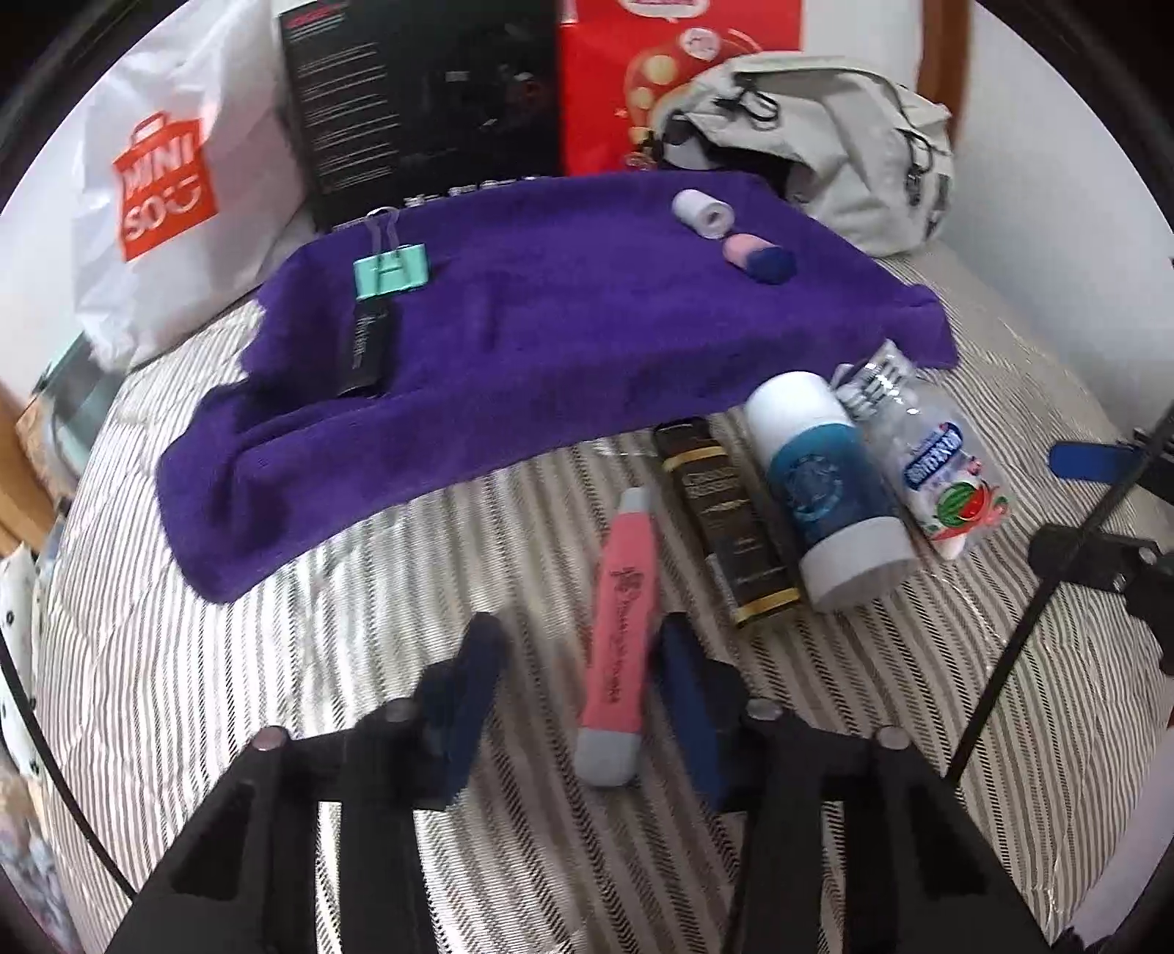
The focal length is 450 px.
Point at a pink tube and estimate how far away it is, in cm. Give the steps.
Pixel: (620, 646)
Endpoints: (591, 634), (651, 642)
Apparent size = √((651 − 591)² + (642 − 634)²) = 61 px
Actual size ≈ 1.6 cm
Distance from the camera = focal length × actual size ÷ apparent size = 450 × 1.6 ÷ 61 = 11.8 cm
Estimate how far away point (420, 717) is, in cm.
7.5
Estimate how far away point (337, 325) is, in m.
0.207
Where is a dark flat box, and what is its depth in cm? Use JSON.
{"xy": [726, 514], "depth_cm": 13.4}
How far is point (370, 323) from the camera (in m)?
0.191
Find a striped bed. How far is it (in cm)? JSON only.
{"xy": [293, 661], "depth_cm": 12.0}
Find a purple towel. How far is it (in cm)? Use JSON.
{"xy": [549, 331], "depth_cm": 19.5}
